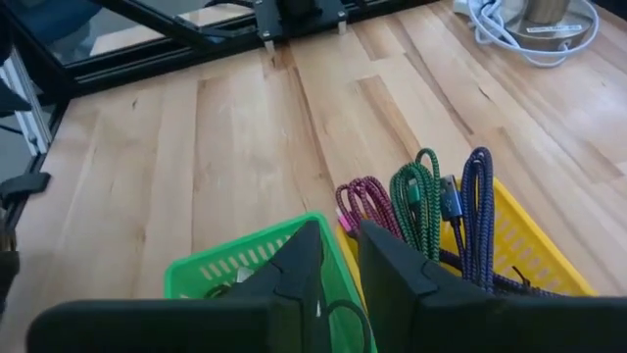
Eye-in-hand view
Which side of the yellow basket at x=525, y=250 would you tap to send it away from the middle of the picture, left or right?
left
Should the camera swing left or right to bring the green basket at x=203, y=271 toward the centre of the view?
left
